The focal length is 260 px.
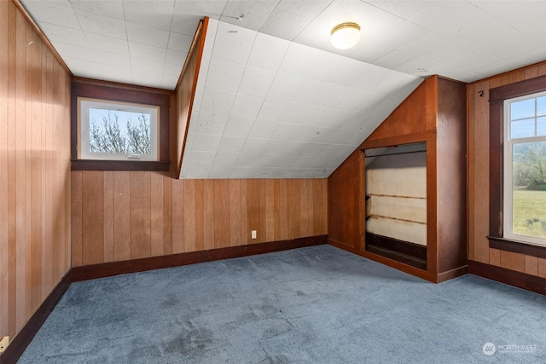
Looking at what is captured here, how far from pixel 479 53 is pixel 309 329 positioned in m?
2.70

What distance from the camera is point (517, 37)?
6.61ft

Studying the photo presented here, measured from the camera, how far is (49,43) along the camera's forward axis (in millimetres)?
2094

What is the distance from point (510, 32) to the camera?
76.9 inches

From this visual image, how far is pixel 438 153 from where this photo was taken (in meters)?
2.71

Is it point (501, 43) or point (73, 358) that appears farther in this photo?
point (501, 43)

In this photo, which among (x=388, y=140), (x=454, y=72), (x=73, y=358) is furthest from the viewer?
(x=388, y=140)

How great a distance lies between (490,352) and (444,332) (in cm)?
26

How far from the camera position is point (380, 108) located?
3.06m

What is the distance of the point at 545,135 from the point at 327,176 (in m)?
2.51

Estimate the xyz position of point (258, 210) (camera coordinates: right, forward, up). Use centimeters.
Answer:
(-21, 381, -42)

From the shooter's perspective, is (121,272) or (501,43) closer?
(501,43)

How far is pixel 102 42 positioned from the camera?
2.10 meters

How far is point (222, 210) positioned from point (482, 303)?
2.91m

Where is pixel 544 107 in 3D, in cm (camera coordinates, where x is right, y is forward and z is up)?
(261, 250, 71)

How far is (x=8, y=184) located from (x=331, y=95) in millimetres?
2595

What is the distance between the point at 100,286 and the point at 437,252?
11.5 feet

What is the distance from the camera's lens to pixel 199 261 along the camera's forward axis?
11.1ft

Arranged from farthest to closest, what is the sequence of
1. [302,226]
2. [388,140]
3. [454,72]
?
[302,226], [388,140], [454,72]

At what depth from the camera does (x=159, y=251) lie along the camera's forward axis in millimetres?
3189

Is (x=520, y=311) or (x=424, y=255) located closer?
(x=520, y=311)

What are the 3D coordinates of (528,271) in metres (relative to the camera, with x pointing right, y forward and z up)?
(2.49, 2.54, -0.87)

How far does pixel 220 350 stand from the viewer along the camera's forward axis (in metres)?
1.67
